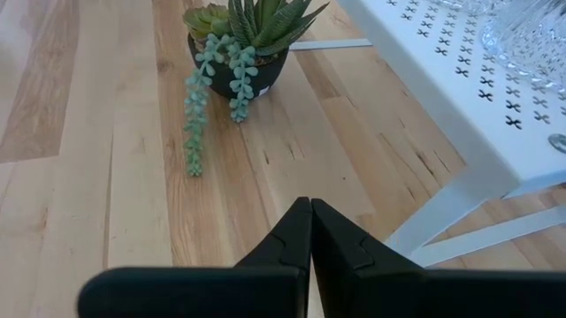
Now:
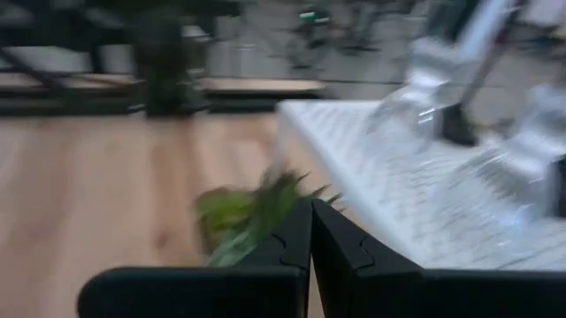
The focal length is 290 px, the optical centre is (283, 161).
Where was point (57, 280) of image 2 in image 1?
[72, 88]
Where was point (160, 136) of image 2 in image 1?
out of view
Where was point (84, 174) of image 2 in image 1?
[87, 13]
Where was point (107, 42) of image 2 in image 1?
out of view
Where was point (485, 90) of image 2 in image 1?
out of view
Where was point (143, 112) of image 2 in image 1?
out of view
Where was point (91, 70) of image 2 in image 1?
out of view
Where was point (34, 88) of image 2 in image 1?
out of view
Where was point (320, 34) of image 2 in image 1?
out of view
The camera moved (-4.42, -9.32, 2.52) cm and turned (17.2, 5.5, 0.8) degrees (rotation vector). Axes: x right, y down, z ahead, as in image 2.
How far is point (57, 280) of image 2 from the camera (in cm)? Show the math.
Same point in image 1: (72, 88)
Lens distortion: small
Corrected for the turn = (72, 88) rotated by (-17.2, -5.5, -0.8) degrees = (33, 178)
Parallax in y = 178 - 280 = -102 px
Pixels from centre = 178 - 161 = 17 px
Depth = (focal length * move down - pixels from centre * move ahead) / parallax = (290 * (-9.32) - 17 * 2.52) / (-102) = (-2702.8 - 42.84) / (-102) = -2745.64 / (-102) = 26.9 cm
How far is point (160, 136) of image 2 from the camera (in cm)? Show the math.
Same point in image 1: out of view, so can't triangulate
Estimated depth ~ 46.9 cm
